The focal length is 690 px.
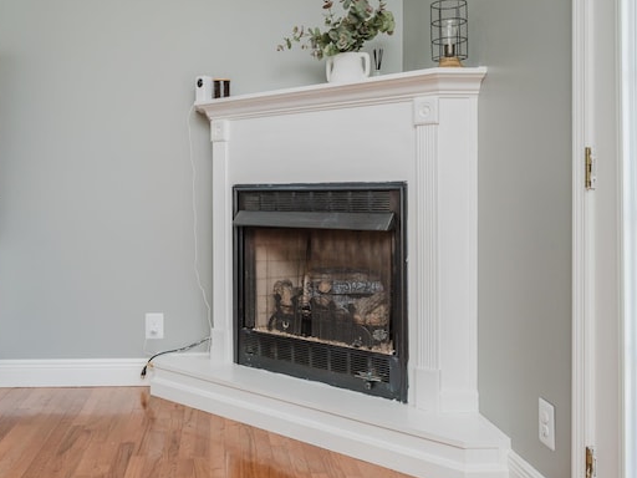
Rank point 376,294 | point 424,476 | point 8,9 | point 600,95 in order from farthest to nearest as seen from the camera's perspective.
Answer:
point 8,9 > point 376,294 > point 424,476 > point 600,95

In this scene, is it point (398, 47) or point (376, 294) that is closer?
point (376, 294)

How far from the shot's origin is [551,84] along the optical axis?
1951mm

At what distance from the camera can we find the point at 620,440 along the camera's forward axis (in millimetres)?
1650

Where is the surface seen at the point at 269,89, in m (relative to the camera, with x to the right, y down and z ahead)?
(-0.24, -0.74, 3.39)

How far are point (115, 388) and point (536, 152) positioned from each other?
7.55ft

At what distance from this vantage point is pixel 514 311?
2.19 meters

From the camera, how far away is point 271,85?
3.39 metres

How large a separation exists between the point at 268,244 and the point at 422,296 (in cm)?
88

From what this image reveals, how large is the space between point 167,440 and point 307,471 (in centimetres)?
61

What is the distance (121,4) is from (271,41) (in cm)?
77

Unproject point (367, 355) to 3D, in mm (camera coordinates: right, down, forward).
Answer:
(192, 456, 2709)

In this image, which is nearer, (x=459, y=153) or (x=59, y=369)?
(x=459, y=153)

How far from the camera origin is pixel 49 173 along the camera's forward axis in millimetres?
3364

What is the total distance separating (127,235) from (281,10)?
4.42 feet

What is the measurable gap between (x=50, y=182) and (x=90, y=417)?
1198mm

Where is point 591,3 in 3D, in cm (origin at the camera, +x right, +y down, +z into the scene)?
(67, -58, 171)

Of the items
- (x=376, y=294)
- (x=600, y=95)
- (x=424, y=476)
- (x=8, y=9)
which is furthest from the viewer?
(x=8, y=9)

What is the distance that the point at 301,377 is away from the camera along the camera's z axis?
2935 millimetres

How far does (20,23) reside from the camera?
3.34 m

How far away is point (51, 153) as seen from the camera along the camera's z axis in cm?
336

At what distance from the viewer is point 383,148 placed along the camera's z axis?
2.65 meters

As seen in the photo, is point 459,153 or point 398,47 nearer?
point 459,153
